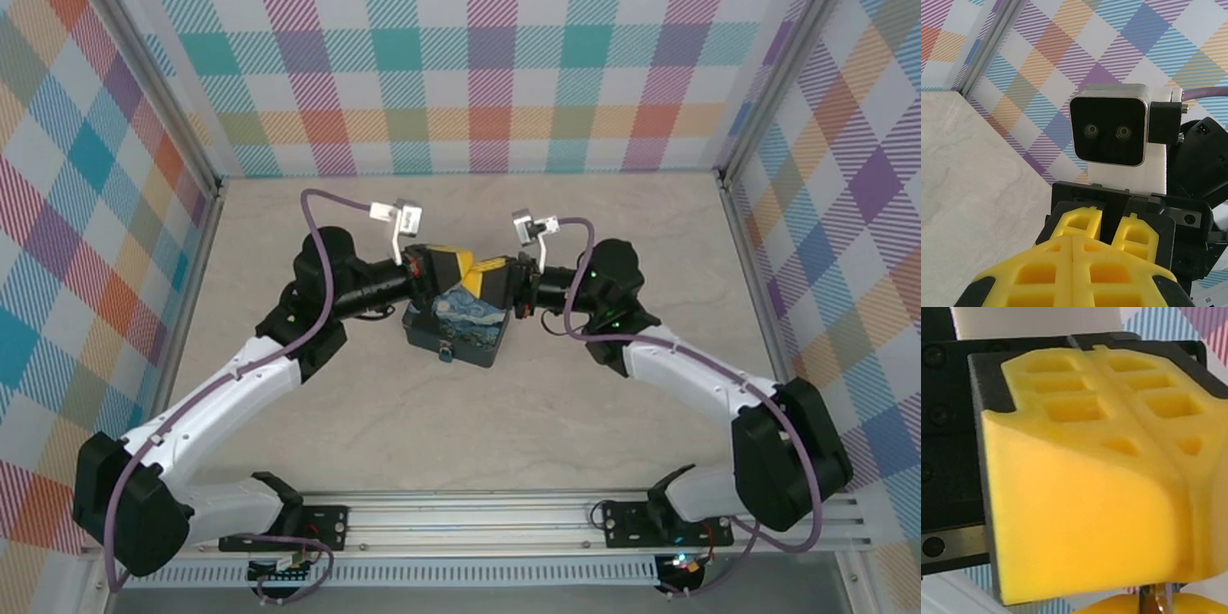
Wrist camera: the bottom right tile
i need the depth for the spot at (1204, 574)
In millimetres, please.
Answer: Approx. 69 mm
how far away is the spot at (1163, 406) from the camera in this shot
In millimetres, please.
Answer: Approx. 93 mm
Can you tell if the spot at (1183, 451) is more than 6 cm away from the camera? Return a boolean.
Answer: True
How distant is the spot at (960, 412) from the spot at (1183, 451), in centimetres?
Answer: Approx. 7.6 cm
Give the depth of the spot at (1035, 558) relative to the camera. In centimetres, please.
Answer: Approx. 8.3 cm
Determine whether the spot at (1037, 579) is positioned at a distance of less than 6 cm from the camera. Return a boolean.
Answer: False
